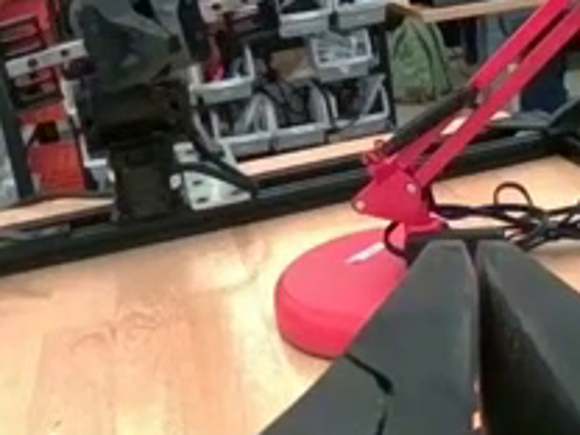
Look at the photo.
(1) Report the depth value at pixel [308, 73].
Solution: 2.29 meters
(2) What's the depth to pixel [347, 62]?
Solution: 2.28 meters
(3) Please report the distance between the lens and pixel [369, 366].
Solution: 0.07 meters
